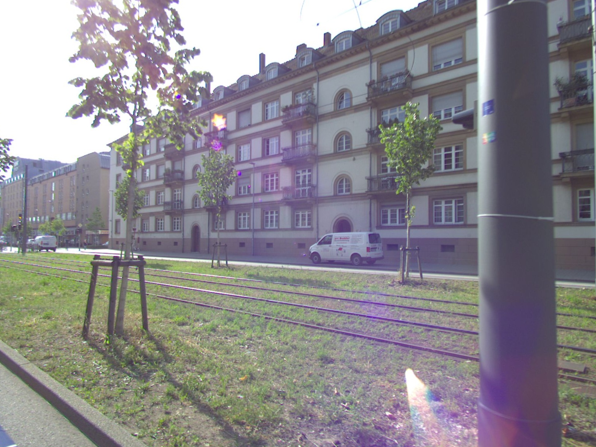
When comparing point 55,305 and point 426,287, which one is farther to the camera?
point 426,287

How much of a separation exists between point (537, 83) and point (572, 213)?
21721 millimetres

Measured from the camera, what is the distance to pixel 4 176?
39.8 feet

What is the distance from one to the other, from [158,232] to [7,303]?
37.8 meters

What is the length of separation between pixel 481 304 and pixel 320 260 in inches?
569

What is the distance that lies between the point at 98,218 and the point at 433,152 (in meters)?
70.2

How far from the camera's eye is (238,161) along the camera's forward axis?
120 ft

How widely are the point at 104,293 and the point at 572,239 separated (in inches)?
842

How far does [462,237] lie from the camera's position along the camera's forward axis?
23.0 m

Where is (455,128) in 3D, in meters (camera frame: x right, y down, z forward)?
(1.41, -0.82, 3.49)

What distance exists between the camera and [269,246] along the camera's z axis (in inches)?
1308

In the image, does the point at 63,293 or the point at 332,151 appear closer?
the point at 63,293

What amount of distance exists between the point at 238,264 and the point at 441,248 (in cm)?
1577

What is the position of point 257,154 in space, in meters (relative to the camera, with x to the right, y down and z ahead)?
(-3.71, -6.11, 34.64)

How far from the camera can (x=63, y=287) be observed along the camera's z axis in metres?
13.5

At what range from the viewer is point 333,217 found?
2896cm

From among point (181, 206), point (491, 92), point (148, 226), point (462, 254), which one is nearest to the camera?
point (491, 92)

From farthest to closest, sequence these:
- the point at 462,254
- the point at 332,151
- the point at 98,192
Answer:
the point at 98,192, the point at 332,151, the point at 462,254

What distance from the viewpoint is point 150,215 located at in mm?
46718

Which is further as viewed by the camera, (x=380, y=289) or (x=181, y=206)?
(x=181, y=206)

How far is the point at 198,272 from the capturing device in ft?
67.1

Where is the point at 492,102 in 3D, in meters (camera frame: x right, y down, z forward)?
(1.01, -0.61, 2.04)

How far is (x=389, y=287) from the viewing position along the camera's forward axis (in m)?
12.8
